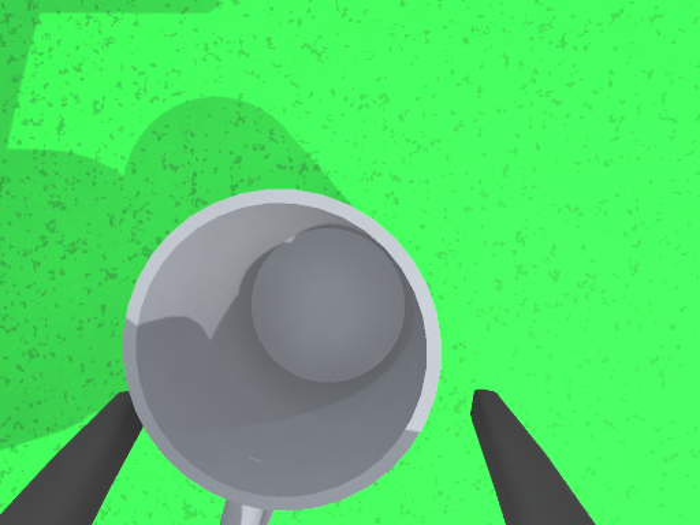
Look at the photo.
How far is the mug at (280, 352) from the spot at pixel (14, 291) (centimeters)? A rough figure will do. ~12 centimeters
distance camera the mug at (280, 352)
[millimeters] ~189 millimeters
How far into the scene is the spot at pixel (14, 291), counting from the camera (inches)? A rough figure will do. ~8 inches
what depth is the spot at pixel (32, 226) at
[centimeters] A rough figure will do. ~20 centimeters
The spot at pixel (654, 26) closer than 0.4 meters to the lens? Yes
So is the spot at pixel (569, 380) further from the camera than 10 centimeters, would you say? Yes
